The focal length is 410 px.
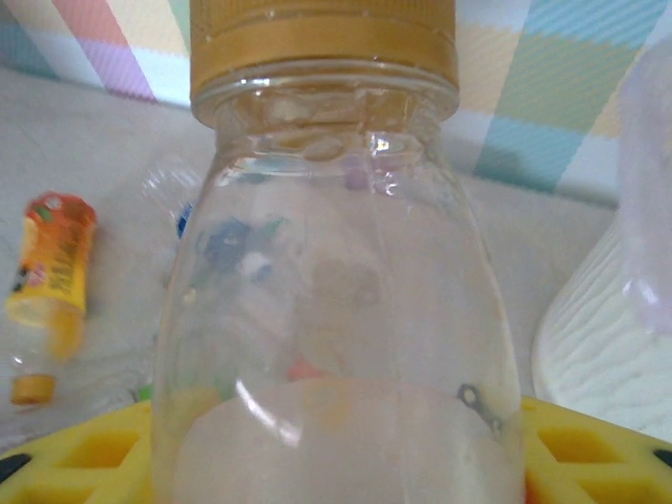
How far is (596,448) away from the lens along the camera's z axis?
6.8 centimetres

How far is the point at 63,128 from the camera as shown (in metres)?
0.555

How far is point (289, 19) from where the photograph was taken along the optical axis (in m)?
0.069

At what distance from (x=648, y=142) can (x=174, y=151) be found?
487mm

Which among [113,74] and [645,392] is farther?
[113,74]

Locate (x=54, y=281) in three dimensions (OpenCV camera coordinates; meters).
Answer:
(-0.253, 0.026, 0.374)

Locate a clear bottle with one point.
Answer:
(336, 316)

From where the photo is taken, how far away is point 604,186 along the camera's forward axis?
1.394 ft

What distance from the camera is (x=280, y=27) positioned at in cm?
6.9

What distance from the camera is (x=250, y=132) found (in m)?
0.075

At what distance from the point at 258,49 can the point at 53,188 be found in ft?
1.793

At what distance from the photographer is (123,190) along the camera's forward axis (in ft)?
1.619

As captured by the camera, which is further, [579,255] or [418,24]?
[579,255]

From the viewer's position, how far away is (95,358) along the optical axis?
15.44 inches

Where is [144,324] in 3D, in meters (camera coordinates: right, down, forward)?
(-0.184, 0.071, 0.406)

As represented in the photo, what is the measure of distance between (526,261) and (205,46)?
40.3cm

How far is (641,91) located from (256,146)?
0.676 feet

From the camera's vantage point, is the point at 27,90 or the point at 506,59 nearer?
the point at 506,59
